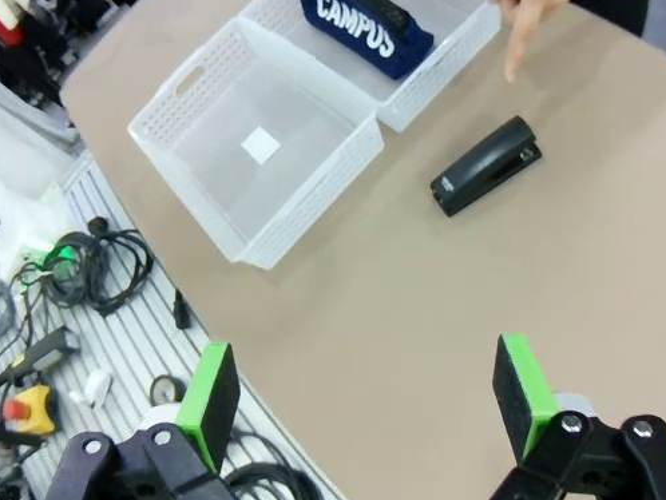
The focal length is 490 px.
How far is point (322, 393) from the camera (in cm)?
45.8
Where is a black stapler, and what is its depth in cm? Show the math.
Location: (508, 150)
Endpoints: (434, 198), (532, 133)
Apparent size = √((532 - 434)² + (198 - 133)²) = 118 px
True size ≈ 11.6 cm
Distance from the camera = focal length × true size / apparent size = 490 × 11.6 / 118 = 48.2 cm
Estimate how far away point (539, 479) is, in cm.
7.8
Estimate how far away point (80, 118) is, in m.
0.778
